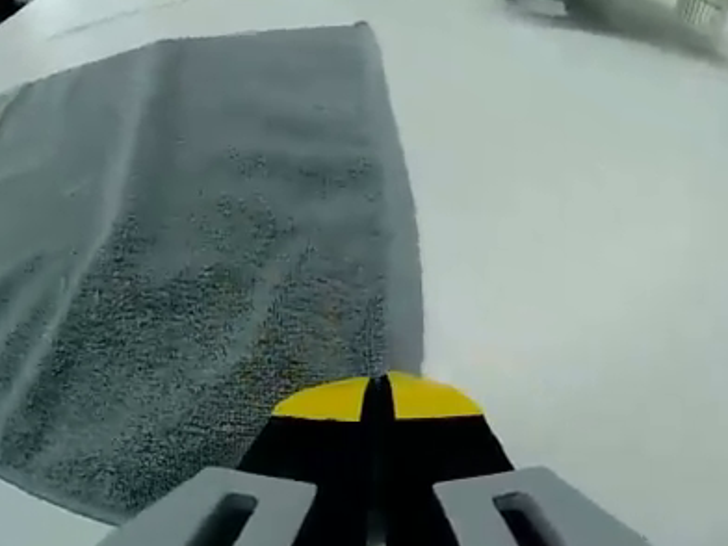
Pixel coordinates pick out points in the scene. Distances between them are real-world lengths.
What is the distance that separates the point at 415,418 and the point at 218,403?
7.3 centimetres

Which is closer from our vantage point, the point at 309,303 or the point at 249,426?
the point at 249,426

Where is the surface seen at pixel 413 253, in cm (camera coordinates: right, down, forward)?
(2.0, -0.8, 16.2)

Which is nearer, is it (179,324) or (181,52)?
(179,324)

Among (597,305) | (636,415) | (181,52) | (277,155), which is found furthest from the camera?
(181,52)

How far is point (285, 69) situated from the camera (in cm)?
24.4

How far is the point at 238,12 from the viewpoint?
0.316m

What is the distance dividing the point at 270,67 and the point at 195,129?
7.8 centimetres

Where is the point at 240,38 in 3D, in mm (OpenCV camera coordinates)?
(-107, -194, 277)

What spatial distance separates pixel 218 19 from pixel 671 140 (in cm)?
41.3

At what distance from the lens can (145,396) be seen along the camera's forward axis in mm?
127

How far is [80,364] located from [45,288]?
0.053 m

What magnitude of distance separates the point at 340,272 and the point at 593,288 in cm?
10.8

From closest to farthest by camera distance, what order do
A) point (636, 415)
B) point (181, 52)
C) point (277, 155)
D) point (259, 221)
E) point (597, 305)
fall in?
point (636, 415), point (597, 305), point (259, 221), point (277, 155), point (181, 52)

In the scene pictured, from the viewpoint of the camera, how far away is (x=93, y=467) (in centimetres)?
10.8

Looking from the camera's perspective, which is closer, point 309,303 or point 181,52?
point 309,303

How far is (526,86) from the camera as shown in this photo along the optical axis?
0.758ft

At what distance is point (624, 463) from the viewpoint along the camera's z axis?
0.110 meters

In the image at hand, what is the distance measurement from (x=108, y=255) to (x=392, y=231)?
0.136 metres

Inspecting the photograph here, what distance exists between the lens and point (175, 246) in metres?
0.165

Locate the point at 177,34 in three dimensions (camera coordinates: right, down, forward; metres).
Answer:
(-0.183, -0.220, 0.294)

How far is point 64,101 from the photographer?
24.3 centimetres

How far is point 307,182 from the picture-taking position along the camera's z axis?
0.184 m
